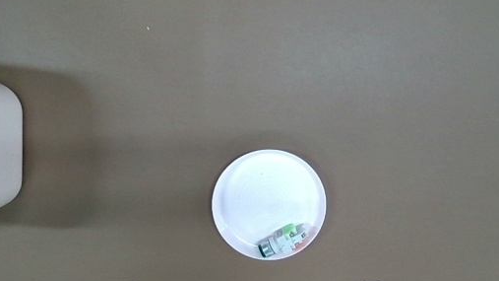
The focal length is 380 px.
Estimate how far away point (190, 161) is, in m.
0.620
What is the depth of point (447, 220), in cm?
64.5
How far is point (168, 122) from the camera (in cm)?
60.9
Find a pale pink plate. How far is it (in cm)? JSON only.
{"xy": [253, 190], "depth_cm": 62.7}
